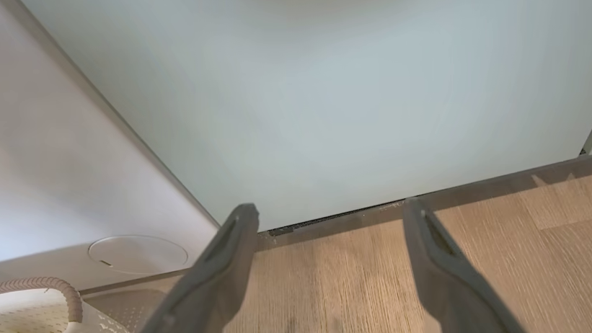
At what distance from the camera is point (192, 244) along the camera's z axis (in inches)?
17.54

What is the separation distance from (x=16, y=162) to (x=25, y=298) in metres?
0.199

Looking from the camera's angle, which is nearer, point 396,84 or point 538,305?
point 396,84

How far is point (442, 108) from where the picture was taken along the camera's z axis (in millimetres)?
302

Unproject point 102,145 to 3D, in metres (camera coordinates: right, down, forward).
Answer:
(-0.157, -0.017, 0.304)

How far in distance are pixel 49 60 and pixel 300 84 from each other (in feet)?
0.543

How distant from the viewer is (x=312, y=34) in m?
0.240

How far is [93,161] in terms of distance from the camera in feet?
1.044

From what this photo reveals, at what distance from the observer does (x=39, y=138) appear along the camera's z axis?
29.2cm

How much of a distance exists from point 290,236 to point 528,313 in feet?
1.020

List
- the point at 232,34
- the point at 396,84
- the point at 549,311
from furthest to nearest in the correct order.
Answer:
the point at 549,311, the point at 396,84, the point at 232,34

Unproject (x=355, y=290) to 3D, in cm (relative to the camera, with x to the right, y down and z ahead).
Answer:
(7.5, 15.7, 44.3)

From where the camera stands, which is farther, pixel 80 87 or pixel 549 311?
pixel 549 311

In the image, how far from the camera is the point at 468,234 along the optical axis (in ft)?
1.474

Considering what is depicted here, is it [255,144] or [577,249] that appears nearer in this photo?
[255,144]

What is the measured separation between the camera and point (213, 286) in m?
0.081

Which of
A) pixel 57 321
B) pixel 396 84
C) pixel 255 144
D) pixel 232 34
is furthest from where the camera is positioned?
pixel 57 321

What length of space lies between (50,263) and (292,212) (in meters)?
0.302

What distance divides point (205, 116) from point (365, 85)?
12.8 centimetres

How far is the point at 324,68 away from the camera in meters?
0.261

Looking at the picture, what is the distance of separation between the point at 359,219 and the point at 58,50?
389mm

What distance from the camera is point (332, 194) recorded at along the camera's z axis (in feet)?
1.279

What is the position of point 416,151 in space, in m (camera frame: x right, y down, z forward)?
(0.119, -0.015, 0.344)
